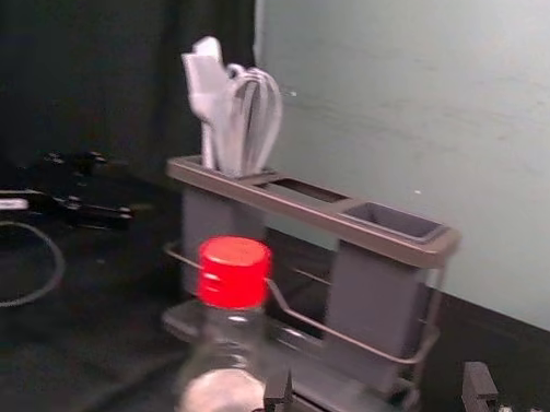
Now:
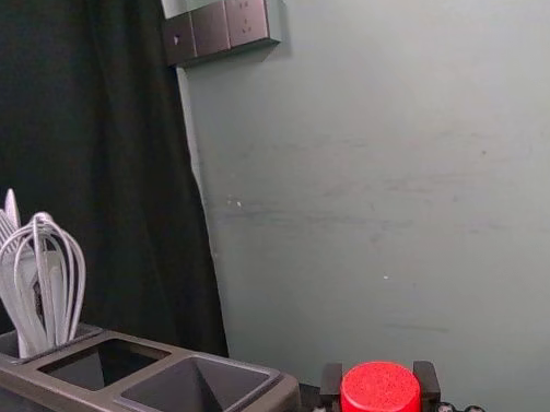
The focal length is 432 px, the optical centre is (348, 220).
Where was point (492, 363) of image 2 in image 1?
[489, 282]
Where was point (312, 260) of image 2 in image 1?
[352, 162]
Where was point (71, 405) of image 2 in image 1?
[300, 213]
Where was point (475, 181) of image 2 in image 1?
[524, 127]
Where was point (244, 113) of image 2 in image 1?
[322, 6]
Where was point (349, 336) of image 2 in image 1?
hidden
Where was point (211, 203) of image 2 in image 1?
hidden
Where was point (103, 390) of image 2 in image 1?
[324, 208]
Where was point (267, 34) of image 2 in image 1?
out of view
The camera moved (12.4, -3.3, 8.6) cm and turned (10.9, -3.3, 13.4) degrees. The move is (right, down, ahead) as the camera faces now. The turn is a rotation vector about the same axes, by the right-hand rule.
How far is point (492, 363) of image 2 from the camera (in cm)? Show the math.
Same point in image 1: (489, 282)
Lens distortion: small
With the camera's turn undone = (489, 282) rotated by (-10.9, 3.3, -13.4) degrees = (544, 330)
Disparity in x = 544 - 492 = 52 px
Pixels from centre = 544 - 348 = 196 px
Depth = (focal length * move right - pixels from centre * move ahead) / disparity = (432 * 12.4 - 196 * 8.6) / 52 = (5356.8 - 1685.6) / 52 = 3671.2 / 52 = 70.6 cm
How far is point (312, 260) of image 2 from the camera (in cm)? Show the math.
Same point in image 1: (352, 162)
Lens distortion: small
With the camera's turn undone = (352, 162) rotated by (-10.9, 3.3, -13.4) degrees = (373, 242)
Disparity in x = 373 - 312 = 61 px
Pixels from centre = 373 - 348 = 25 px
Depth = (focal length * move right - pixels from centre * move ahead) / disparity = (432 * 12.4 - 25 * 8.6) / 61 = (5356.8 - 215) / 61 = 5141.8 / 61 = 84.3 cm
